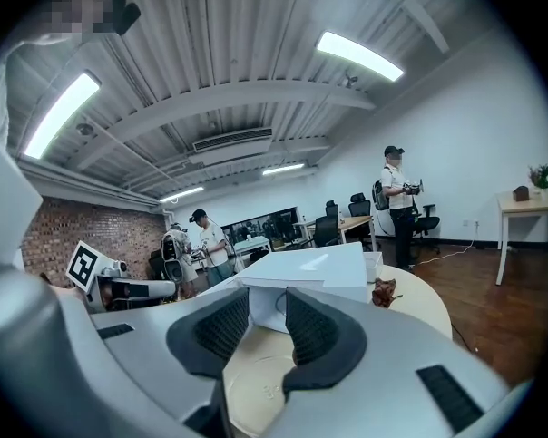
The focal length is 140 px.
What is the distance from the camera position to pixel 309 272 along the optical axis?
37.7cm

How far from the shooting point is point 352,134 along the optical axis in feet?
8.558

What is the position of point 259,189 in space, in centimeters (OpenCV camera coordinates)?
(-49.5, -99.9, 448.6)

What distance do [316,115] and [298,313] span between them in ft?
10.953

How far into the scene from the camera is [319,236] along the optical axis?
2148 mm

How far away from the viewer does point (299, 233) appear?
465.4cm

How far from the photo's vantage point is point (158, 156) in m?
2.130

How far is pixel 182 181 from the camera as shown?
3.526 m

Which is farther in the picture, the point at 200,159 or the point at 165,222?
the point at 165,222

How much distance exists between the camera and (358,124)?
234.6 centimetres

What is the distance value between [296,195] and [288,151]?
1.729 meters

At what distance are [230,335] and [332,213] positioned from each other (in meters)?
3.756

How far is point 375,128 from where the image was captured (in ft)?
6.735

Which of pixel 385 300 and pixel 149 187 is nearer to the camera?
pixel 385 300

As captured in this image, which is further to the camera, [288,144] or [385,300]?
[288,144]

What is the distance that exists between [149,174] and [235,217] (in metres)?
2.673

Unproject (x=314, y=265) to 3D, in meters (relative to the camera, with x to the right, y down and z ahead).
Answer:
(0.130, 0.148, 0.420)
